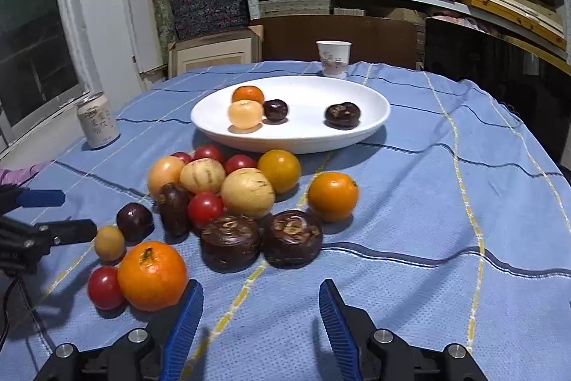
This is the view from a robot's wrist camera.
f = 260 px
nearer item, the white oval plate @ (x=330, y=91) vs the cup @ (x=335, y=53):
the white oval plate
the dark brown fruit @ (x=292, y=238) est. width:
39 mm
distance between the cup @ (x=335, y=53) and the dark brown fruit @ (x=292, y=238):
483 mm
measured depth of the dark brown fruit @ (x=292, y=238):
167 mm
